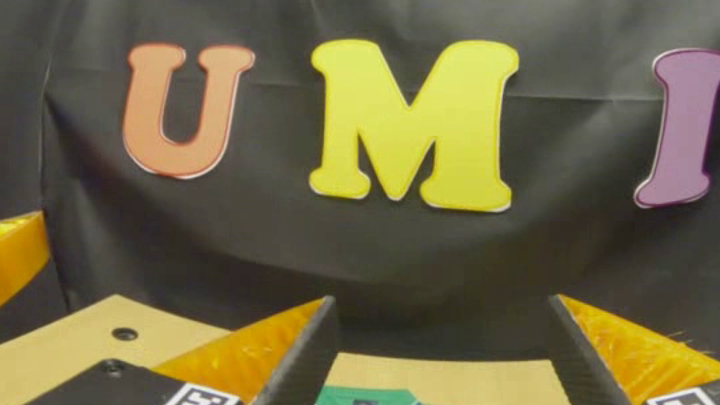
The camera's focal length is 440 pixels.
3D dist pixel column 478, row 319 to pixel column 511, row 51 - 56 cm.
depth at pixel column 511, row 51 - 64 cm.
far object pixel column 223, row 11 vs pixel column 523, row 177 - Pixel column 223, row 11.
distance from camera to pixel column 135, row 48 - 84 cm.
